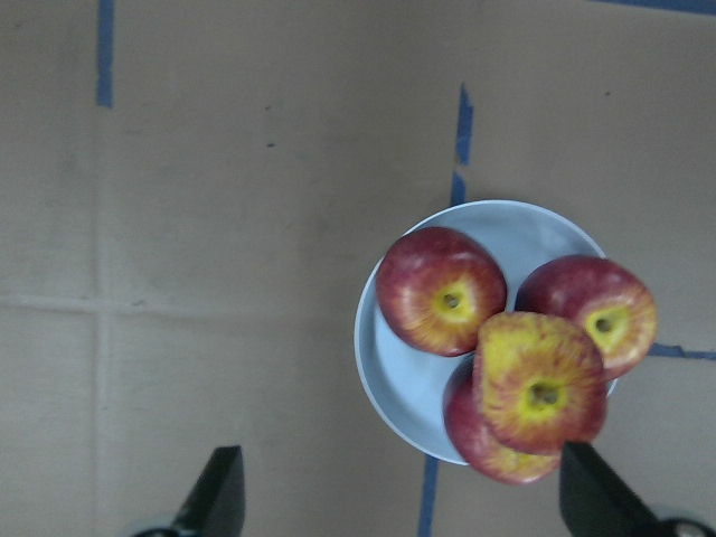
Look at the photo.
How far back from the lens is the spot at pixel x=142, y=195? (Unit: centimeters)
About 33.7 centimeters.
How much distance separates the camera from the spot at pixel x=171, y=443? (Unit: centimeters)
About 36.2 centimeters.
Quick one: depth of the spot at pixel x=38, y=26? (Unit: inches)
About 12.6 inches.
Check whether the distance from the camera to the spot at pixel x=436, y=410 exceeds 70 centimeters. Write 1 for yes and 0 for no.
0
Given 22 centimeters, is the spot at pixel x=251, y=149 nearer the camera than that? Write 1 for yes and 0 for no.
0
